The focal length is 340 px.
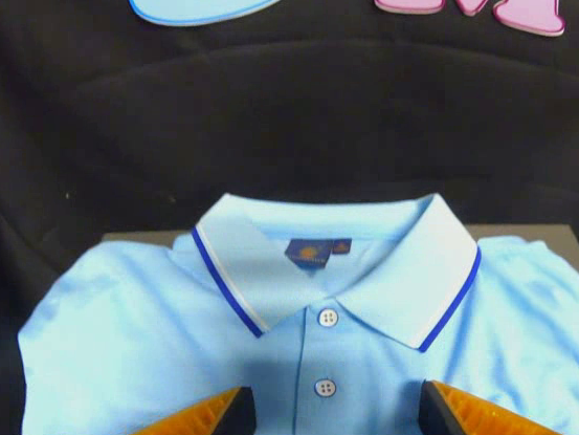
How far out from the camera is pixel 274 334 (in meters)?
0.17

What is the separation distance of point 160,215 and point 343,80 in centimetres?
55.5

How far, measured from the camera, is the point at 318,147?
2.207 feet

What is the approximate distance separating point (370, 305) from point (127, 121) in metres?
0.65

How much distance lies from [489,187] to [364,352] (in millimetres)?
718

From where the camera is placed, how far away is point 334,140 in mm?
659

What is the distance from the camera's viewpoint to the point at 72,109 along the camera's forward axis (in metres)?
0.58

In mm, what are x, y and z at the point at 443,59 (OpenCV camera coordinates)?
(258, -335, 509)

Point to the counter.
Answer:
(558, 233)

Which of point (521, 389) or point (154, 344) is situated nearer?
point (521, 389)

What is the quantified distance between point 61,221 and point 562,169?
4.290 ft

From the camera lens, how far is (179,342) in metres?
0.17

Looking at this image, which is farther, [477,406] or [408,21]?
[408,21]

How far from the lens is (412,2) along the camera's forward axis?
0.44 metres

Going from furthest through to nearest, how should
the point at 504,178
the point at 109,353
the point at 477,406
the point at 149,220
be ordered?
the point at 149,220 → the point at 504,178 → the point at 109,353 → the point at 477,406

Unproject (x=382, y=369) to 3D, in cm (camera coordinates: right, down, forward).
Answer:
(4.5, 8.6, 14.9)

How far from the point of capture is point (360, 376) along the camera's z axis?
5.82 inches

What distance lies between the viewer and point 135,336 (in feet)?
0.58
